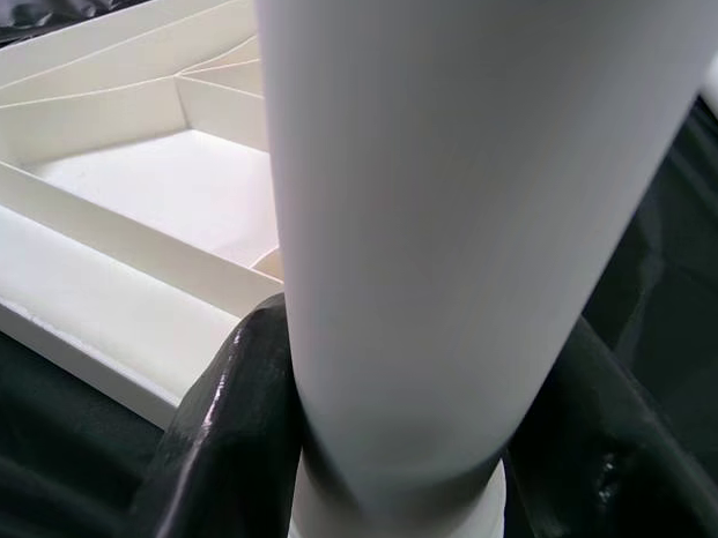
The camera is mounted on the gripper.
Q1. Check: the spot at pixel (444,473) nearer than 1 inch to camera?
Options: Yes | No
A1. No

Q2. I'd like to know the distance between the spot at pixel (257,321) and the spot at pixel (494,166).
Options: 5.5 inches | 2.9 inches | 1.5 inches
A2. 1.5 inches

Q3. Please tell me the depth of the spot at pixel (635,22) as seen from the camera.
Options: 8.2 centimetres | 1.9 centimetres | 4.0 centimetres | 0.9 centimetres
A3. 4.0 centimetres

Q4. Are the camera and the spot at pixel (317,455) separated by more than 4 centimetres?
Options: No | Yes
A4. Yes

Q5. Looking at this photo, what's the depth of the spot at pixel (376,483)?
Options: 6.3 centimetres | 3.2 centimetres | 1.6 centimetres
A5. 6.3 centimetres

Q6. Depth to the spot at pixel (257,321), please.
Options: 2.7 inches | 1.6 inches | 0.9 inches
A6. 2.7 inches

